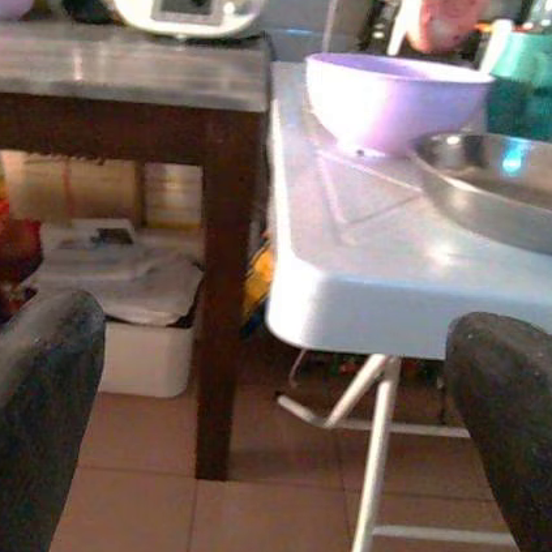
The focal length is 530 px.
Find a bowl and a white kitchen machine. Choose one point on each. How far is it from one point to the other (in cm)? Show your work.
Bowl: at (376, 102), depth ≈ 36.5 cm
White kitchen machine: at (176, 7), depth ≈ 89.3 cm
Difference across the image ≈ 40.5 cm
Depth difference = 89.3 - 36.5 = 52.8 cm
Total distance = sqrt(difference across the image^2 + depth difference^2) = sqrt(40.5^2 + 52.8^2) = 66.5 cm
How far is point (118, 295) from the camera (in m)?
1.048
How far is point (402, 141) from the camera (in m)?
0.382
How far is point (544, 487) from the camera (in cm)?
7.0
